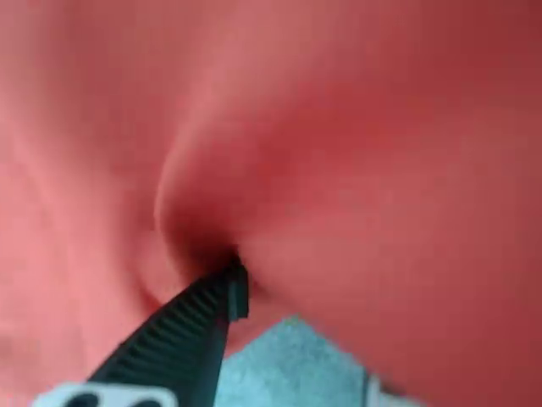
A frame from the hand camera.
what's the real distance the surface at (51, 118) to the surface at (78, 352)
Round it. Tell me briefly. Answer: They're about 9 cm apart.
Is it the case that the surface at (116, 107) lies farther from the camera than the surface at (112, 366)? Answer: yes
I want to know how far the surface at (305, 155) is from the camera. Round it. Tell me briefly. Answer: 12 cm from the camera.
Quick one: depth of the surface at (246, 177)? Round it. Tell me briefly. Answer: It's 12 cm away.
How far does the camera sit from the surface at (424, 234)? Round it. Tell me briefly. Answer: It's about 12 cm away.
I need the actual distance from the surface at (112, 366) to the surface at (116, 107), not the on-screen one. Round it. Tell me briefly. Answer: Estimated: 8 cm.
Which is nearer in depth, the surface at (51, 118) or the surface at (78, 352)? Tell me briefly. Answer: The nearer one is the surface at (51, 118).
